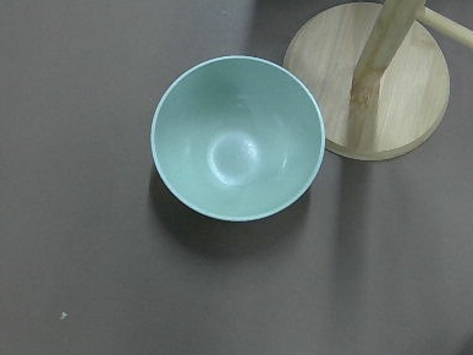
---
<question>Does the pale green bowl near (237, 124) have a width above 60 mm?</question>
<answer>Yes.</answer>
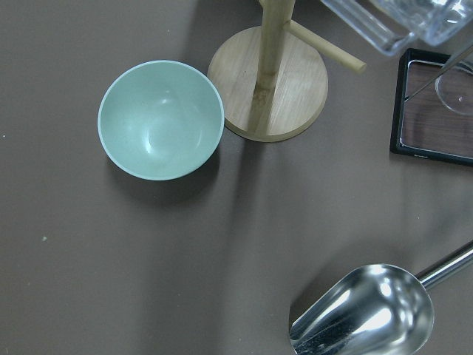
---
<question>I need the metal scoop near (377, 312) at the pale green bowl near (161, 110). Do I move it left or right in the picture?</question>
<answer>Left.</answer>
